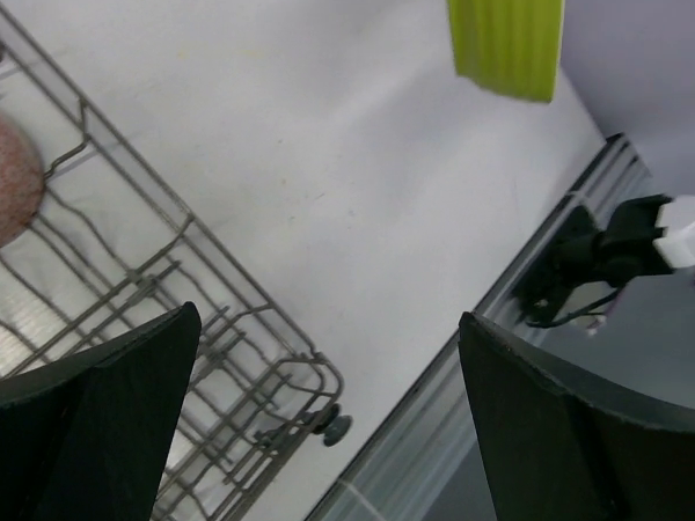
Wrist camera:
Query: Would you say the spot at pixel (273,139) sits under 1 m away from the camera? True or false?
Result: true
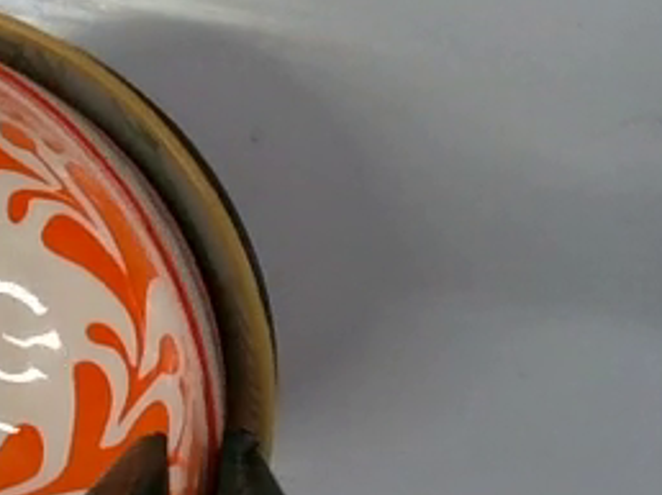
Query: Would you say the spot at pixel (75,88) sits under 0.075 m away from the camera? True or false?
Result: false
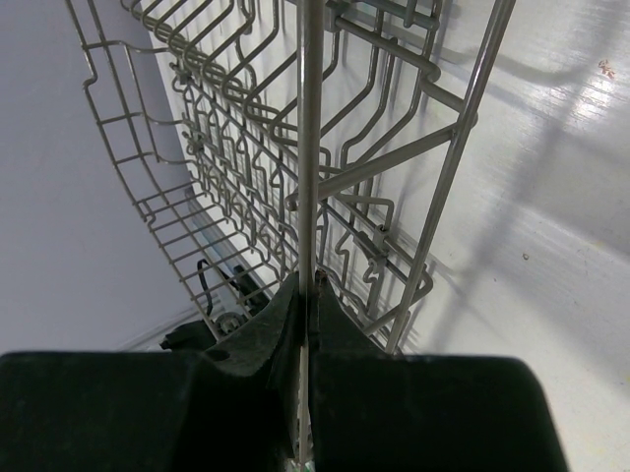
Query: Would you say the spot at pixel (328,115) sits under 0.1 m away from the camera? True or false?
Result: false
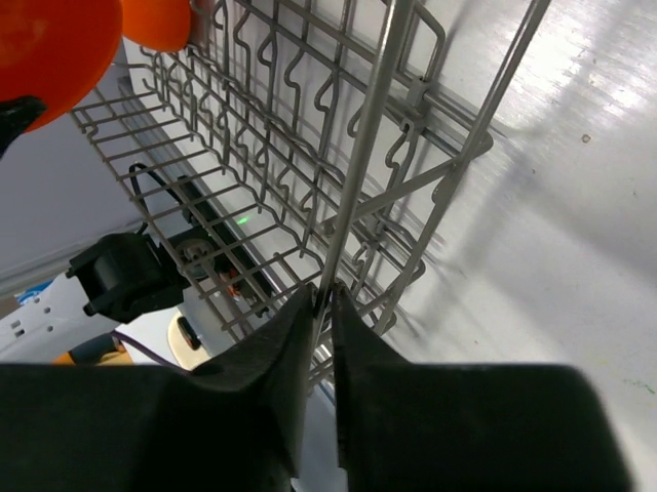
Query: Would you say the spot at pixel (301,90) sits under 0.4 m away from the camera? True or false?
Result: true
